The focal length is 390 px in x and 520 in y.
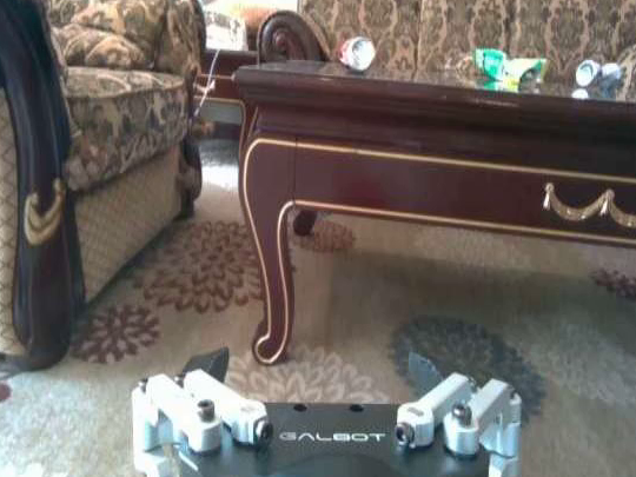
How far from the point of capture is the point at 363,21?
91.64 inches

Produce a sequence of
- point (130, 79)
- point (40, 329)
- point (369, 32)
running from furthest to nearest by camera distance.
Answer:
1. point (369, 32)
2. point (130, 79)
3. point (40, 329)

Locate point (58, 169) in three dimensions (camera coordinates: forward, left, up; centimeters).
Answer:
(77.3, 54.6, 11.0)

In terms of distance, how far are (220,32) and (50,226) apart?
1.742 meters

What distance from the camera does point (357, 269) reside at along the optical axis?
135.1cm

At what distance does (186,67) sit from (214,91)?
2.329 ft

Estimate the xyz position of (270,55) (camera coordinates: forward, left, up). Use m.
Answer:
(1.856, 0.237, 0.673)

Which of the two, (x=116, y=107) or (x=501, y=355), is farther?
(x=501, y=355)

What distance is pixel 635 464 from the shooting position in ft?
2.598

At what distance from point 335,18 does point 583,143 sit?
187.5 cm

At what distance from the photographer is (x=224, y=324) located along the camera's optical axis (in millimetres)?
1035

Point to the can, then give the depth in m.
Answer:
(357, 54), 0.782 m

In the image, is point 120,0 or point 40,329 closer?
point 40,329

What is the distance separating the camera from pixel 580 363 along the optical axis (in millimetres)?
1034

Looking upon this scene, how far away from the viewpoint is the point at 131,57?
3.782ft

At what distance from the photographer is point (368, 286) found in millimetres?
1257

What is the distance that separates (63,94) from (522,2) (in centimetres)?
243.8

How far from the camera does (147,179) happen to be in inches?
46.51
